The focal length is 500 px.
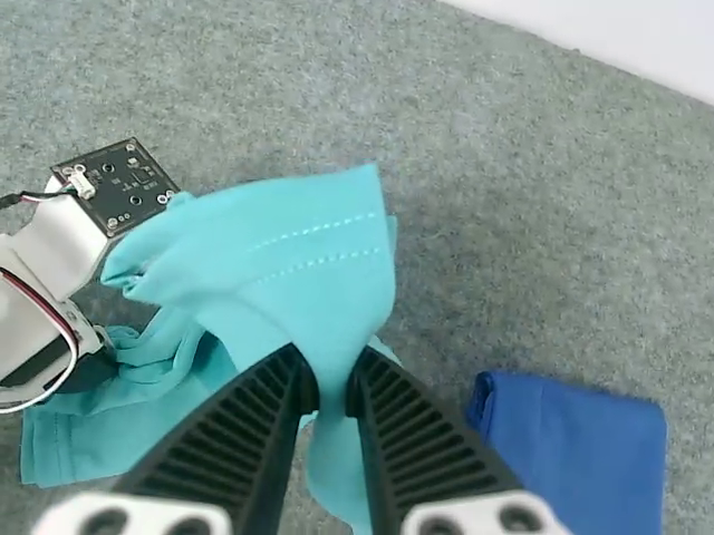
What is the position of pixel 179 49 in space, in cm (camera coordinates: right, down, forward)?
(-13.3, -15.4, 35.6)

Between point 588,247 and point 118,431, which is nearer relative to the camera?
point 118,431

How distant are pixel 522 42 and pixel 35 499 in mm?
464

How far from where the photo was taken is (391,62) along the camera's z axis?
0.385m

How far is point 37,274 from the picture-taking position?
20.9 cm

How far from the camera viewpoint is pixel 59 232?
205 mm

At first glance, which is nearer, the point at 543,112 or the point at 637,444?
the point at 637,444

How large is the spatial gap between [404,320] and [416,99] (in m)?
0.169

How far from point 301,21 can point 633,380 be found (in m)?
0.362

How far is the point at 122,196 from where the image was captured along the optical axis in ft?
0.676

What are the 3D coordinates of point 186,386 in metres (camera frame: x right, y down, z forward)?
(-0.095, 0.062, 0.265)

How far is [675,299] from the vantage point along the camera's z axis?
39.0 cm

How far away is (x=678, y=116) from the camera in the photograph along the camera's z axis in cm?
42.7

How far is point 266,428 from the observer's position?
98mm

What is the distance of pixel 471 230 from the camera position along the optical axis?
0.369 meters

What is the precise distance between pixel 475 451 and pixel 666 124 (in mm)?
432

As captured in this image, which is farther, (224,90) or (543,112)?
(543,112)

